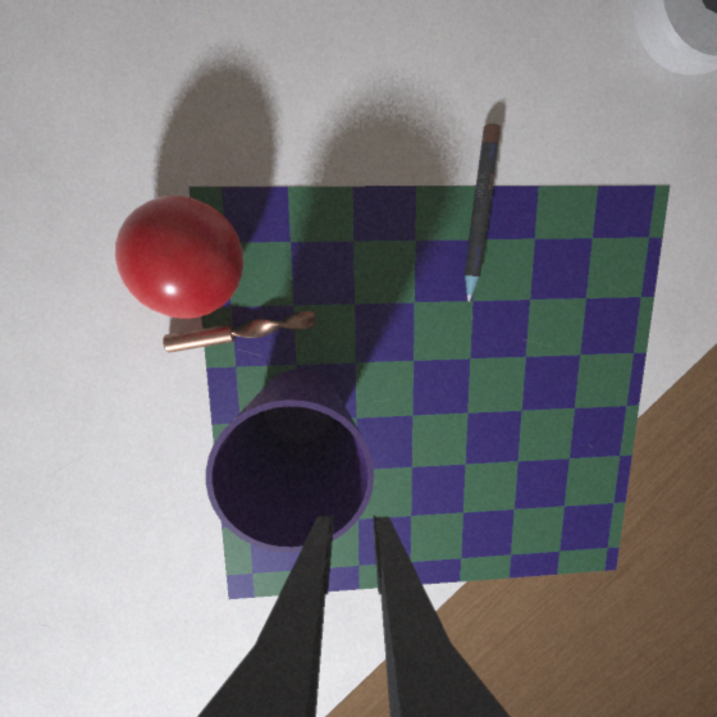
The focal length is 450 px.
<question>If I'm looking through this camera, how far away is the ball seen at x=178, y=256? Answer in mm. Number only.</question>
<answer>220</answer>
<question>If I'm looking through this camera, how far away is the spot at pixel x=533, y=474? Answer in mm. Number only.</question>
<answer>341</answer>
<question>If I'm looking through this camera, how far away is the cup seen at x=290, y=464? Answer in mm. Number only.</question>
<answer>288</answer>
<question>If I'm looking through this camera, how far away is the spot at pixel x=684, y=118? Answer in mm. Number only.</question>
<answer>290</answer>
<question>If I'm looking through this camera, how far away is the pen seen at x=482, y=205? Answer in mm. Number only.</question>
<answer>281</answer>
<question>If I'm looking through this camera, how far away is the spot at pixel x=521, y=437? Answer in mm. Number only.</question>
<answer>332</answer>
